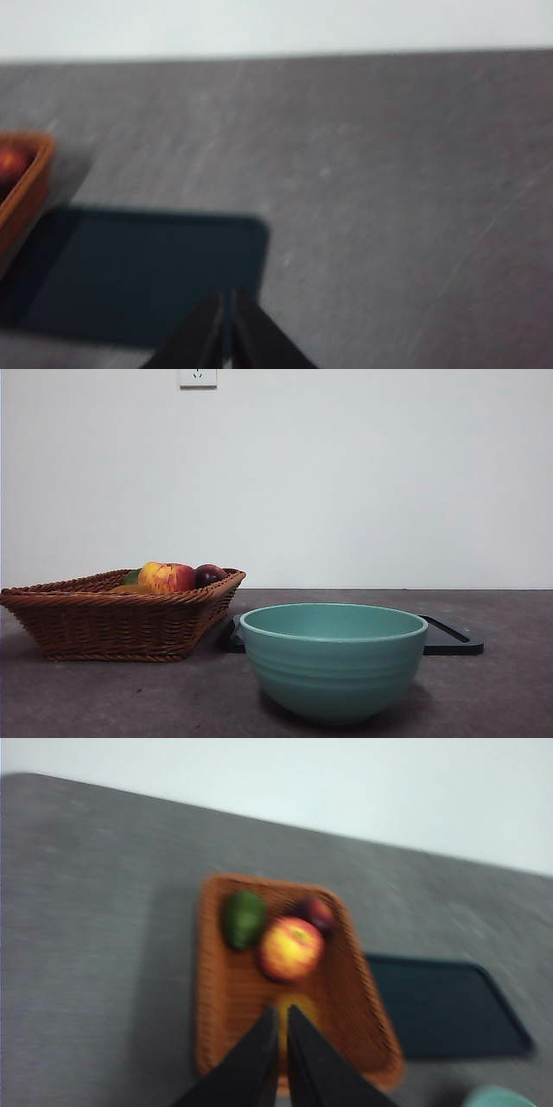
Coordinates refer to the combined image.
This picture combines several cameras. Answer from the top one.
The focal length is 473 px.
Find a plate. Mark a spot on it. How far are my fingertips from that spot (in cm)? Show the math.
Where the fingertips would meet: pixel (228, 304), depth ≈ 12.3 cm
Plate: pixel (139, 271), depth ≈ 48.2 cm
Ahead = object depth - fingertip depth = 48.2 - 12.3 = 35.9 cm
Right of the fingertips ≈ -8.8 cm
Down from the fingertips ≈ 5.3 cm
Total distance = sqrt(ahead^2 + right^2 + down^2) = sqrt(35.9^2 + (-8.8)^2 + 5.3^2) = 37.3 cm
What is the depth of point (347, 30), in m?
0.715
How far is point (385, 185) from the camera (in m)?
0.525
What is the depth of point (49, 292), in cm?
48.0
